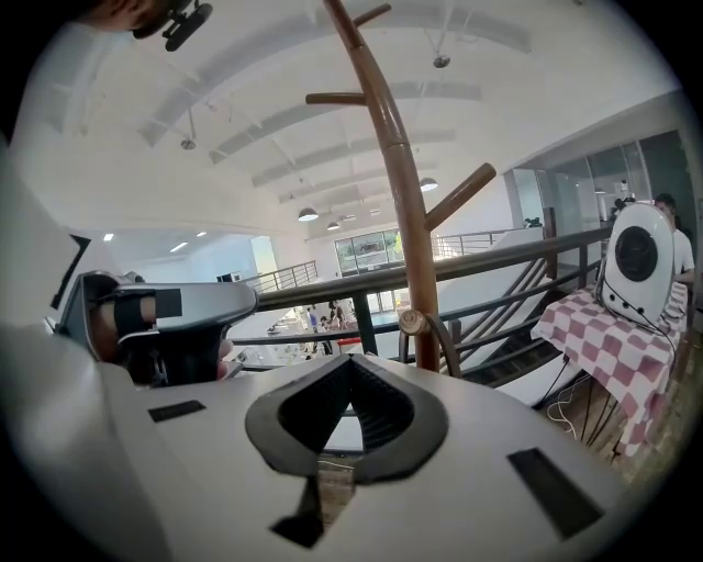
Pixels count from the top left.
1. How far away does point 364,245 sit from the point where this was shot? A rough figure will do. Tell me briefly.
Maybe 6.8 meters.
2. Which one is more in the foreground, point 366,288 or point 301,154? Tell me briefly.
Point 366,288 is in front.
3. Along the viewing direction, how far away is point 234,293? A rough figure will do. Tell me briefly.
Roughly 0.1 meters.
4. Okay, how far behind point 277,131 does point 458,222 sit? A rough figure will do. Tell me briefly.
2.0 meters, approximately.
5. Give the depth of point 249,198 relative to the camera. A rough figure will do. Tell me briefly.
The camera is 3.8 meters from point 249,198.
